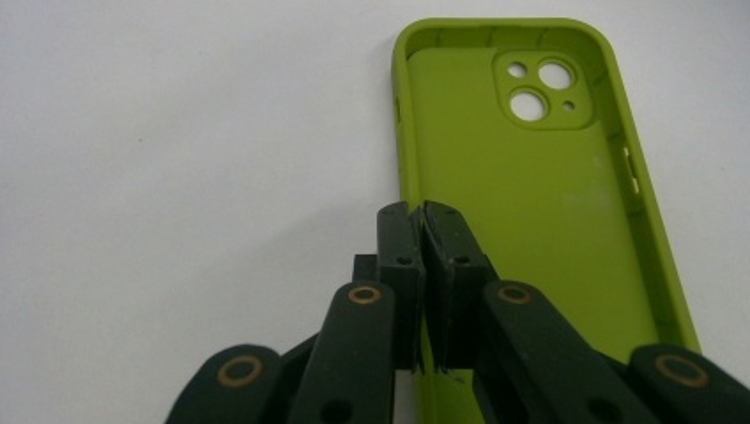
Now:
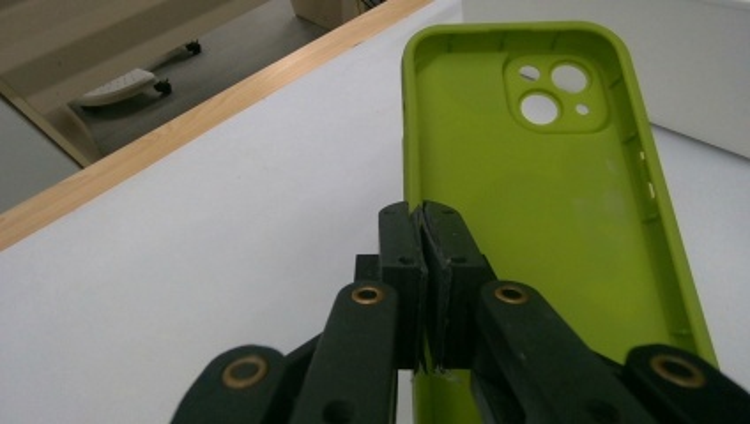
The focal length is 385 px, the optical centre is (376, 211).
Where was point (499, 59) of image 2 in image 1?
moved
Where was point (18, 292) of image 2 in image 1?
out of view
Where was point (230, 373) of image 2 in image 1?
on the gripper
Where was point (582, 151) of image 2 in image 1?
moved
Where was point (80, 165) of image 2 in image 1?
out of view
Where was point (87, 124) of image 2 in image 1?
out of view
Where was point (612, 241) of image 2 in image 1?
moved
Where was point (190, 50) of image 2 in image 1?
out of view
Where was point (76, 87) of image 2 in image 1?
out of view
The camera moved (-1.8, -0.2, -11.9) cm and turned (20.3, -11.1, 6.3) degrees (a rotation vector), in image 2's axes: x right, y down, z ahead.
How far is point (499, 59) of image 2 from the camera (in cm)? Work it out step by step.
Same point in image 1: it moved, so can't triangulate
Depth ≈ 12.6 cm
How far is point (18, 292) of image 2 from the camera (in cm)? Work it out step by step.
Same point in image 1: out of view, so can't triangulate
Depth ≈ 28.9 cm
